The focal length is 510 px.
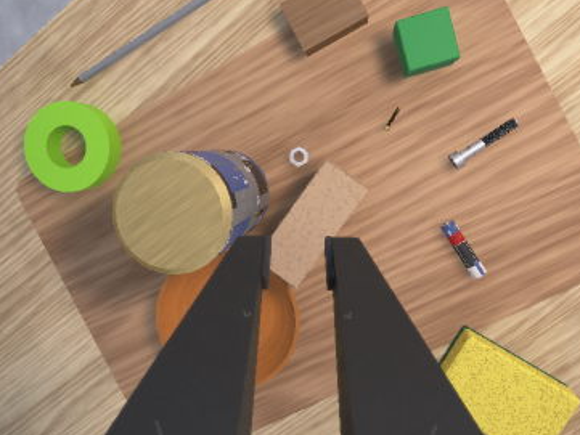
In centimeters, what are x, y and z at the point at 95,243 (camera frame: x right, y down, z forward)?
(-15.4, 2.0, 40.4)

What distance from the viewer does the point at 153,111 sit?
15.10 inches

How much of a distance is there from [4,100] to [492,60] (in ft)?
1.223

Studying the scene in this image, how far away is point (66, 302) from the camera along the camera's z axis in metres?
0.415

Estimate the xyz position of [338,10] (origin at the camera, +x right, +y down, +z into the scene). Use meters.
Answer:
(0.033, -0.141, 0.335)

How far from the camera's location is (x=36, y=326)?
1.382 feet

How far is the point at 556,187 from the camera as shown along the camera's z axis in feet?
1.158

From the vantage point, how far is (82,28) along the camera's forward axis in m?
0.382

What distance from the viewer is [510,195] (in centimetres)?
35.8

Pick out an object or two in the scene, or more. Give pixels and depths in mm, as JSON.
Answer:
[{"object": "battery", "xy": [463, 249], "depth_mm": 357}, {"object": "cube", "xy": [426, 42], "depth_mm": 319}, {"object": "nut", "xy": [294, 161], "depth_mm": 368}, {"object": "can", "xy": [187, 207], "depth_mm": 263}, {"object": "sponge", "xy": [508, 394], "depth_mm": 351}, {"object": "box", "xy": [314, 220], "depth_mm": 333}]

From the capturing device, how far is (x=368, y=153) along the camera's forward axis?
0.367 meters

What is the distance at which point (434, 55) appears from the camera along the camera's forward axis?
0.319 metres
